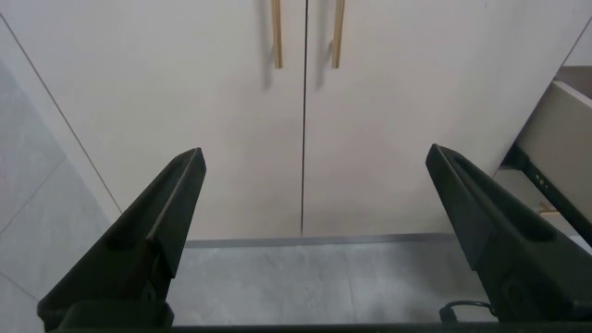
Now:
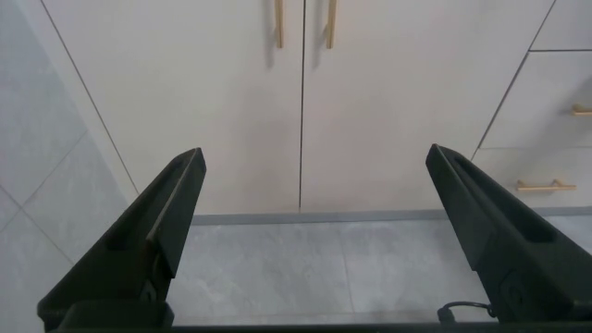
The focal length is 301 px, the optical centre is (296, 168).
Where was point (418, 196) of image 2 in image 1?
[430, 219]
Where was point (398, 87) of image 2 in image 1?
[411, 108]
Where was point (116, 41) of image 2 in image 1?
[91, 60]
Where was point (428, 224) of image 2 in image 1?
[439, 246]
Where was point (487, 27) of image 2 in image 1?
[514, 42]
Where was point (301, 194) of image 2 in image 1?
[302, 219]
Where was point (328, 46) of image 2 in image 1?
[334, 66]
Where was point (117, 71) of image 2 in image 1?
[95, 94]
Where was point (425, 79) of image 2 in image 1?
[441, 98]
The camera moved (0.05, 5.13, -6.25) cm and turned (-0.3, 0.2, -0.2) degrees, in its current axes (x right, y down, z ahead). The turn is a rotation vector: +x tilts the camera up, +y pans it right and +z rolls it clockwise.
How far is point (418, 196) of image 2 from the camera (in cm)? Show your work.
Match in image 1: (430, 219)
Lens distortion: small
With the camera's turn undone = (430, 219) rotated by (0.3, -0.2, 0.2) degrees = (428, 218)
Shift in y = 218 - 196 = 22 px
Pixels from centre = 218 - 168 = 50 px
Depth = (focal length × move down - pixels from centre × move ahead) / shift = (301 × 5.13 - 50 × (-6.25)) / 22 = (1544.13 - (-312.5)) / 22 = 1856.63 / 22 = 84.4 cm
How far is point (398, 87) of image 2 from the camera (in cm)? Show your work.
Match in image 1: (411, 108)
Lens distortion: small
With the camera's turn undone = (411, 108) rotated by (0.3, -0.2, 0.2) degrees = (410, 107)
Shift in y = 107 - 87 = 20 px
Pixels from centre = 107 - 168 = -61 px
Depth = (focal length × move down - pixels from centre × move ahead) / shift = (301 × 5.13 - (-61) × (-6.25)) / 20 = (1544.13 - 381.25) / 20 = 1162.88 / 20 = 58.1 cm
